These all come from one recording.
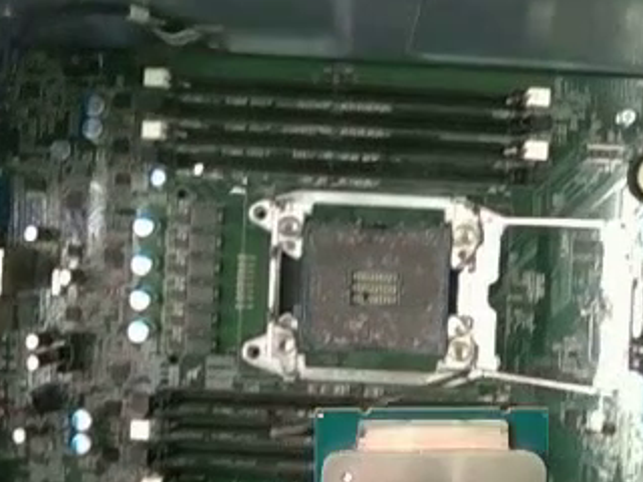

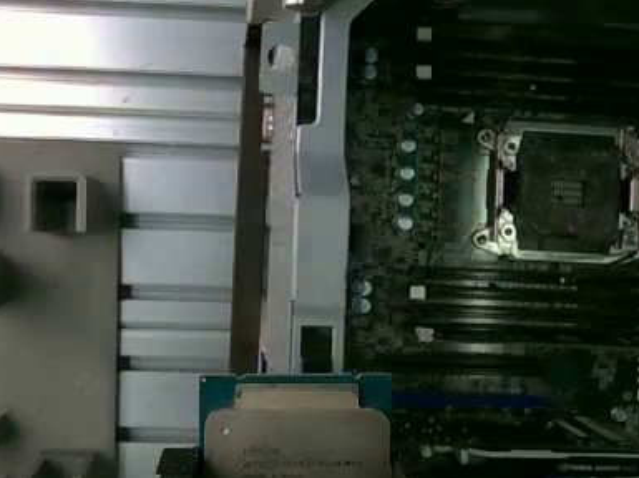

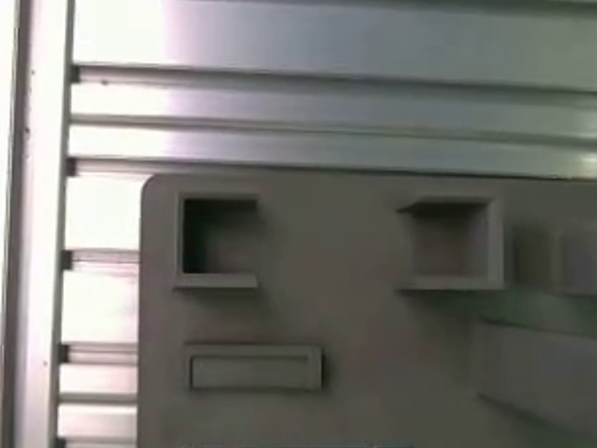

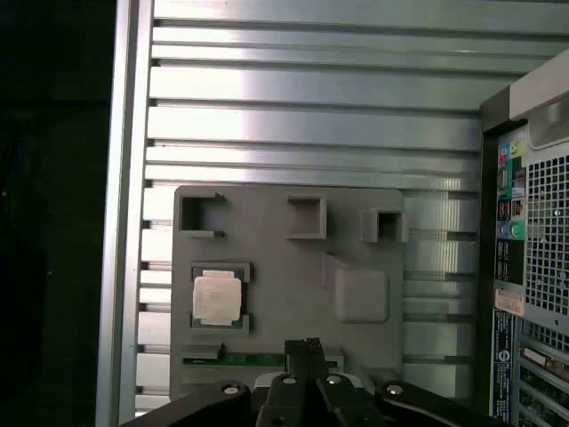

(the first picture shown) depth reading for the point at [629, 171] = 314mm.
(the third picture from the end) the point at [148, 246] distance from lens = 362mm.
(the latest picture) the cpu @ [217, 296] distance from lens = 317mm.
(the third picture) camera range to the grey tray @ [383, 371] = 335mm.
